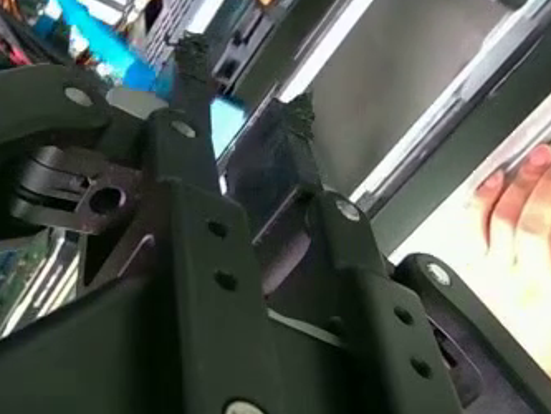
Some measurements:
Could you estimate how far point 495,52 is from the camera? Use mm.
213

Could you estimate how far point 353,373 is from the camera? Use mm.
91

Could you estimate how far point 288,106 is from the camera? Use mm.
152

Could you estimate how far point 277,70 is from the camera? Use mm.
218

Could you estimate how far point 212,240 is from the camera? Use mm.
88

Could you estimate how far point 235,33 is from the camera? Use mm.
208

